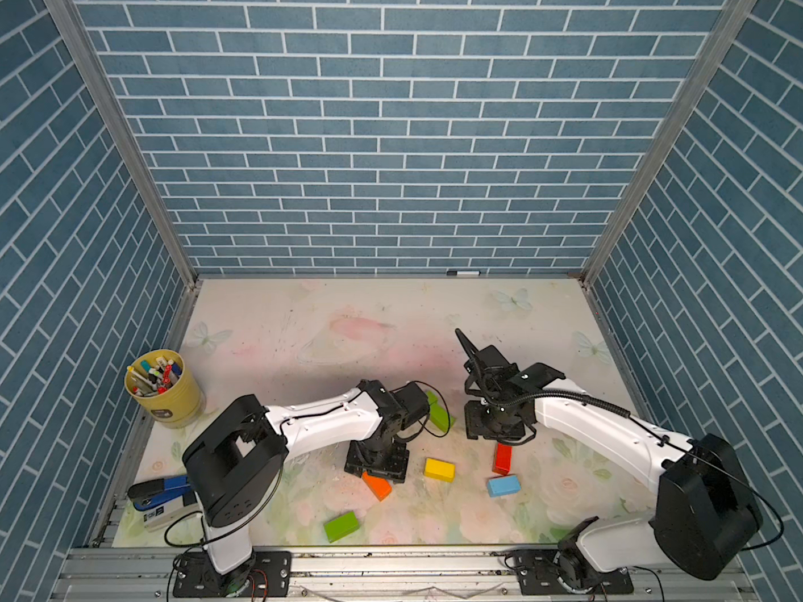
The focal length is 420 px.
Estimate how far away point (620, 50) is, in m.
0.816
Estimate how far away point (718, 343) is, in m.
0.801
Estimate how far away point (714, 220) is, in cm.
81.8
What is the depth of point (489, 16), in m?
0.764
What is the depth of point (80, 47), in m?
0.780
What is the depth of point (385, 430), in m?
0.637
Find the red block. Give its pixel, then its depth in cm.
(502, 460), 87.7 cm
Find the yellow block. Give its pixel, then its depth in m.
(433, 468), 0.859 m
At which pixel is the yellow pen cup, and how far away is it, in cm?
(159, 381), 89.9 cm
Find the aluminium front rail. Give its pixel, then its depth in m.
(338, 599), 0.734 m
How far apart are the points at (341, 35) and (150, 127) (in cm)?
47.0
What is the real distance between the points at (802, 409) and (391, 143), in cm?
88.1
